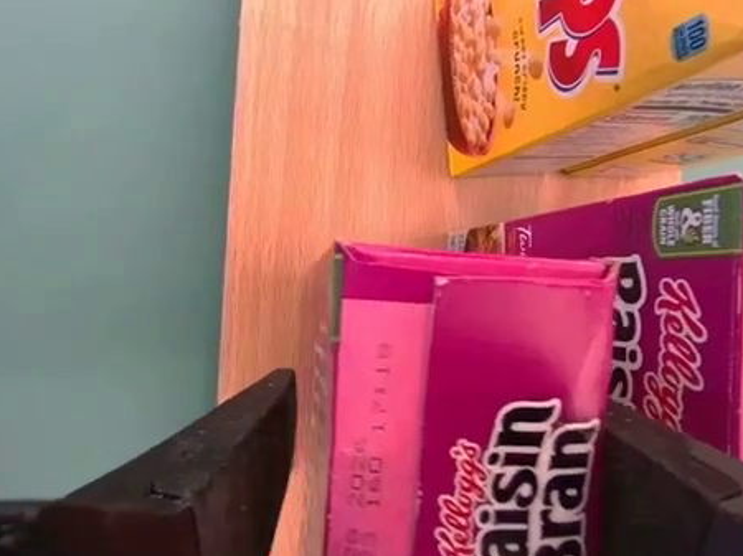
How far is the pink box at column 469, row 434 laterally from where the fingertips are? Right 0.005m.
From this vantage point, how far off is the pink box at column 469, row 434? 0.076m.
